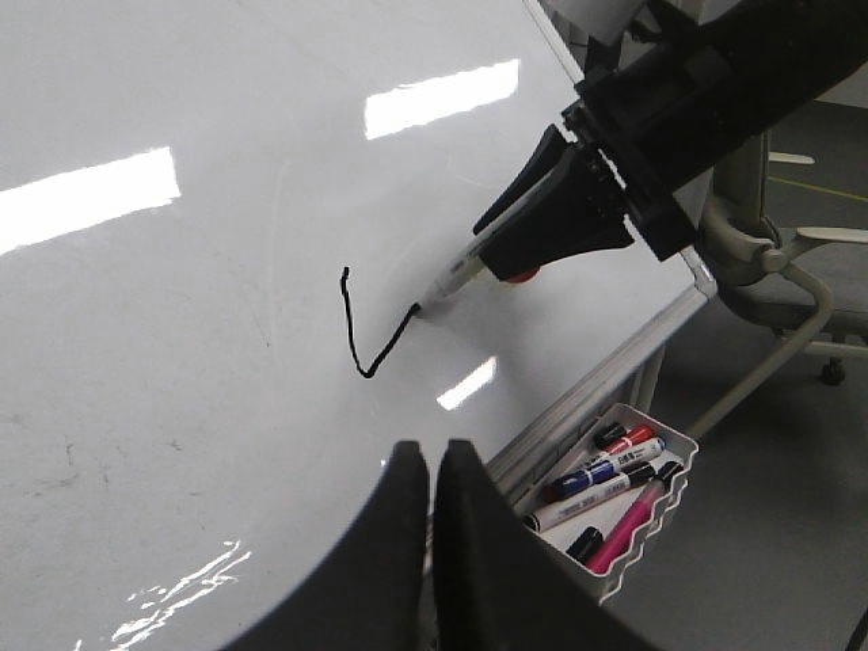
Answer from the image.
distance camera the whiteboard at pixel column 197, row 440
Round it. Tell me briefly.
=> Somewhere near 26 cm.
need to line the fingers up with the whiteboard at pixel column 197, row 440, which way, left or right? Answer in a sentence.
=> For the whiteboard at pixel column 197, row 440, it's left.
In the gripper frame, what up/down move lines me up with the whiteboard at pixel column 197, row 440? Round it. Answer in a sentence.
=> You'd move 7 cm down.
